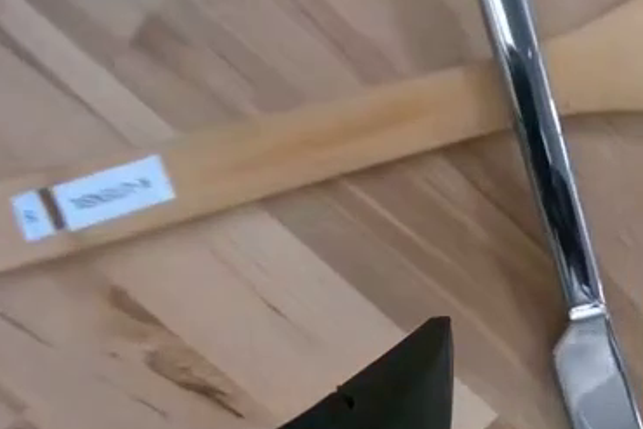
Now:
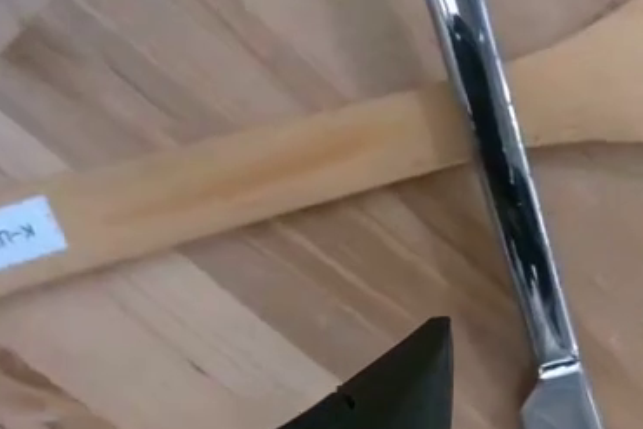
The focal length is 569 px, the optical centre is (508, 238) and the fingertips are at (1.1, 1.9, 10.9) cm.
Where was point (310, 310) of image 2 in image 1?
[369, 258]
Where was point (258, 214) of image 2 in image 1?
[327, 173]
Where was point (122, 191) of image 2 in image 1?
[219, 151]
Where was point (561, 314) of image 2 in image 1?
[590, 265]
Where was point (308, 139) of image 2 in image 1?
[370, 109]
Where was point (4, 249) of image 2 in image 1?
[126, 198]
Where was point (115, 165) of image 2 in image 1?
[212, 131]
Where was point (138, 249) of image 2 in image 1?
[228, 201]
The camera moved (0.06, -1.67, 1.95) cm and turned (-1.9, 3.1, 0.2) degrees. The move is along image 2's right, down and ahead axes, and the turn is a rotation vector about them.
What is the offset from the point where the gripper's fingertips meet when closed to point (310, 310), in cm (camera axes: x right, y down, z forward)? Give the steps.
Same point in image 1: (369, 258)
Lens distortion: small
Without the rotation = (369, 258) rotated by (1.9, -3.1, -0.2) degrees = (336, 240)
Shift in y = 240 - 310 = -70 px
Pixels from centre = 240 - 238 = 2 px
Depth = (focal length * move down - pixels from centre * move ahead) / shift = (569 * (-1.67) - 2 * 1.95) / (-70) = (-950.23 - 3.9) / (-70) = -954.13 / (-70) = 13.6 cm
Right of the camera = (x - centre x) * depth / focal length = (310 - 508) * 13.6 / 569 = -4.7 cm
Down from the camera = (y - centre y) * depth / focal length = (310 - 238) * 13.6 / 569 = 1.7 cm
Offset = (right, down, depth) - fingertips = (-4.7, 1.7, 13.6) - (1.1, 1.9, 10.9) = (-5.8, -0.2, 2.7) cm
Between the fingers? no
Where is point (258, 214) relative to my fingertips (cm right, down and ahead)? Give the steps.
Same point in image 1: (327, 173)
Lens distortion: small
Without the rotation = (327, 173) rotated by (1.9, -3.1, -0.2) degrees = (291, 153)
Shift in y = 153 - 214 = -61 px
Pixels from centre = 153 - 238 = -85 px
Depth = (focal length * move down - pixels from centre * move ahead) / shift = (569 * (-1.67) - (-85) * 1.95) / (-61) = (-950.23 - (-165.75)) / (-61) = -784.48 / (-61) = 12.9 cm
Right of the camera = (x - centre x) * depth / focal length = (258 - 508) * 12.9 / 569 = -5.7 cm
Down from the camera = (y - centre y) * depth / focal length = (214 - 238) * 12.9 / 569 = -0.5 cm
Offset = (right, down, depth) - fingertips = (-5.7, -0.5, 12.9) - (1.1, 1.9, 10.9) = (-6.8, -2.4, 2.0) cm
Between the fingers? no
